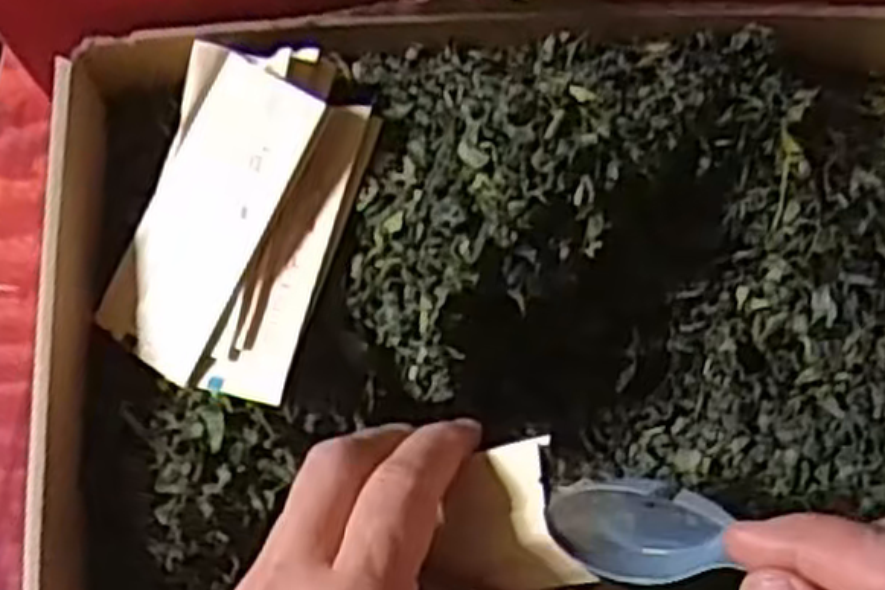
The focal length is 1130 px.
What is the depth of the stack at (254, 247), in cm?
39.6
